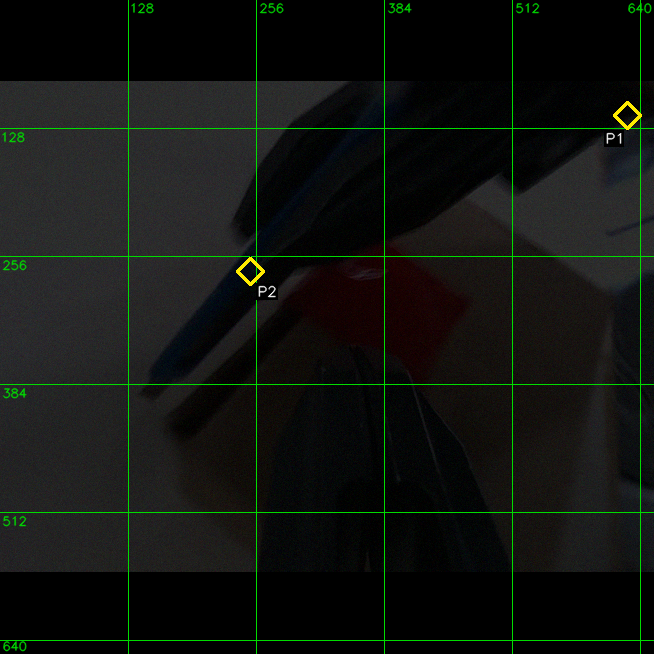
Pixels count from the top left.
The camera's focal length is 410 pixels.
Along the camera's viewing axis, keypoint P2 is 0.11 meters out.
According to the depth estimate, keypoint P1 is 0.10 meters from the camera.
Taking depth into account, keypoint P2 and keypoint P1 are 0.10 meters apart.
